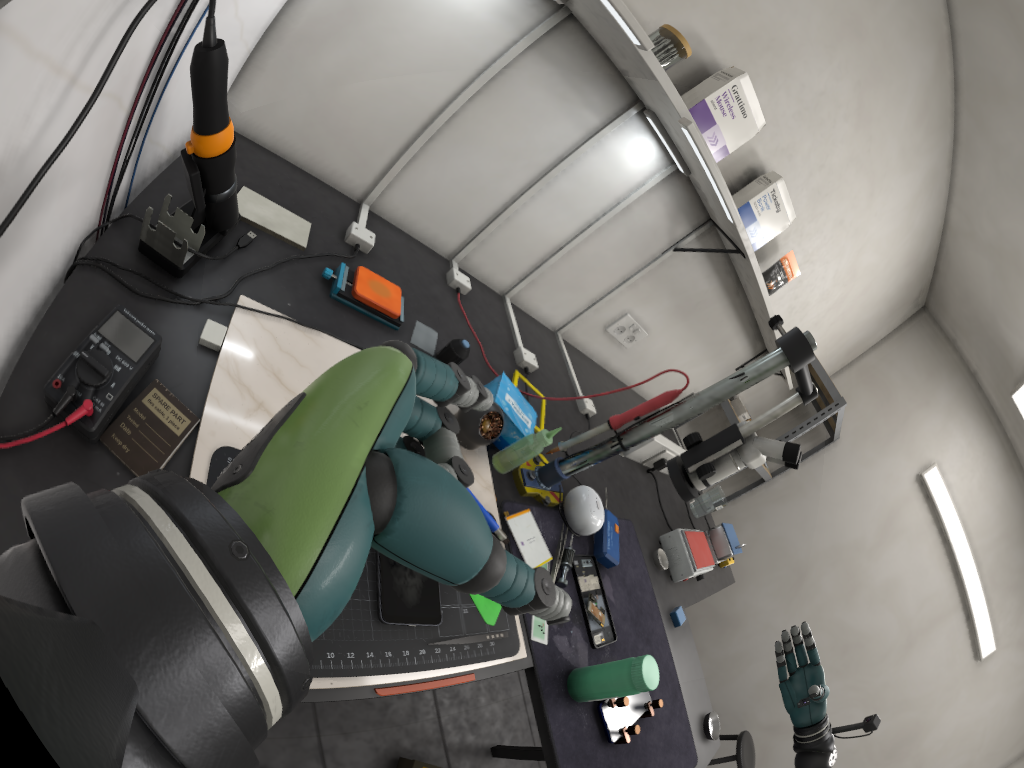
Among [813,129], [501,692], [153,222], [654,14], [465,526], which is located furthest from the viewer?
[501,692]

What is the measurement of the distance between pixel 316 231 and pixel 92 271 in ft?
1.229

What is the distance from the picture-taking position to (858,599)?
134.7 cm

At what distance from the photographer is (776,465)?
1.971 m

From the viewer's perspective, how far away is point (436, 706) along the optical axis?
37.21 inches

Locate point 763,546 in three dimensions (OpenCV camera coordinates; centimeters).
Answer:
(144.1, 93.1, 185.7)

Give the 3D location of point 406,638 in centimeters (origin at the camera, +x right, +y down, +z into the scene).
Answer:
(-10.4, 25.0, 33.0)

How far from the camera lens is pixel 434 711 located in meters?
0.929

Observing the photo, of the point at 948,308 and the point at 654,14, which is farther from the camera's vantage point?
the point at 948,308

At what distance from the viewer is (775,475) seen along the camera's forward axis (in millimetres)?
1923

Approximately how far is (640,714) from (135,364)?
0.816 metres

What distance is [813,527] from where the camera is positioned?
1.691 meters

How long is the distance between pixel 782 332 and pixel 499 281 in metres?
0.669

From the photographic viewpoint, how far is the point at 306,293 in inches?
19.34

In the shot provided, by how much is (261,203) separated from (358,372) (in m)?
0.571

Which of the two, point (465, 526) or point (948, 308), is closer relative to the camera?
point (465, 526)

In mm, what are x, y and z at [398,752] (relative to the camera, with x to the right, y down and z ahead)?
(-320, 1039, 761)

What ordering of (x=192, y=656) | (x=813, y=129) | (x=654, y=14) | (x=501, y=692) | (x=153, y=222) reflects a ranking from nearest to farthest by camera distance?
(x=192, y=656)
(x=153, y=222)
(x=654, y=14)
(x=813, y=129)
(x=501, y=692)

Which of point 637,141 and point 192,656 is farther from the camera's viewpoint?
point 637,141

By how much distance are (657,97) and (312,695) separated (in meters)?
0.903

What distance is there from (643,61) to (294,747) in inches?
61.29

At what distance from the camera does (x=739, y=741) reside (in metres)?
1.165

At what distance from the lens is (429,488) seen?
0.097m
